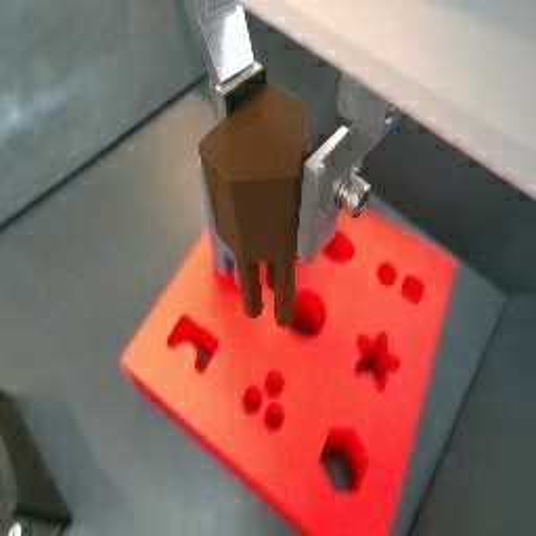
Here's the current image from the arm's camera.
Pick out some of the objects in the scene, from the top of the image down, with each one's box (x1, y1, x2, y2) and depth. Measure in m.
1. red board with holes: [121, 211, 456, 536]; 0.257 m
2. black plastic part: [0, 392, 71, 530]; 0.235 m

